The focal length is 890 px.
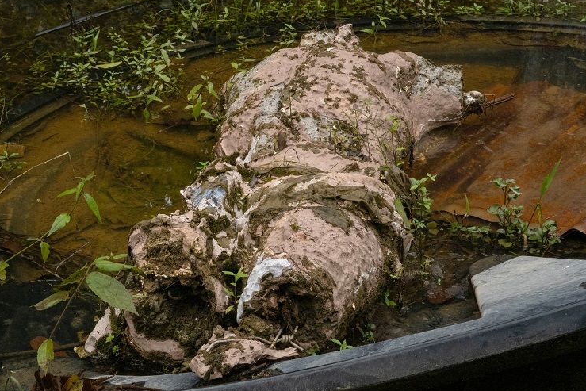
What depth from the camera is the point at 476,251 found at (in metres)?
3.51

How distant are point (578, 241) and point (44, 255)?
2.00 meters

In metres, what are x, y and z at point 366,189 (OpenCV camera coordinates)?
(0.26, -0.02, 3.17)

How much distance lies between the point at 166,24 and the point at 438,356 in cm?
379

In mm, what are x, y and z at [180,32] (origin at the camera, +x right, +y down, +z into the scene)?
(-677, -978, 5359)

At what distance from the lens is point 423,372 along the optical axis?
2.34 m

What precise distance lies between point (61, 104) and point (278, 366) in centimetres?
278

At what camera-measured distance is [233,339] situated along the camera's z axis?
106 inches

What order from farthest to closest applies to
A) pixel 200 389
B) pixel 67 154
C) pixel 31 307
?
pixel 67 154
pixel 31 307
pixel 200 389

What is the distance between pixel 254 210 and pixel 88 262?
94cm

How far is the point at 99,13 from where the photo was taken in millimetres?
5758

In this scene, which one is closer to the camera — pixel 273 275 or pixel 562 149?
pixel 273 275

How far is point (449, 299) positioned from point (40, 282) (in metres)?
1.60

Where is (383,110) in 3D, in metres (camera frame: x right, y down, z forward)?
(0.39, -0.37, 3.84)

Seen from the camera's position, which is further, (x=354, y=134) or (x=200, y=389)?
(x=354, y=134)

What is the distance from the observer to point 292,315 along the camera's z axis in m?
2.79

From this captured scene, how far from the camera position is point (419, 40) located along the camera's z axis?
5.24m

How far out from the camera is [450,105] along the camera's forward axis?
168 inches

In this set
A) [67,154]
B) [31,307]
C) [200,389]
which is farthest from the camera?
[67,154]

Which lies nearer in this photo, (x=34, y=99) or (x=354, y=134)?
(x=354, y=134)

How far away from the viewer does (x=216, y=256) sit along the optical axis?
3005 mm

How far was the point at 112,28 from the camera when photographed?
5588 millimetres

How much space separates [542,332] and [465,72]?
274 cm
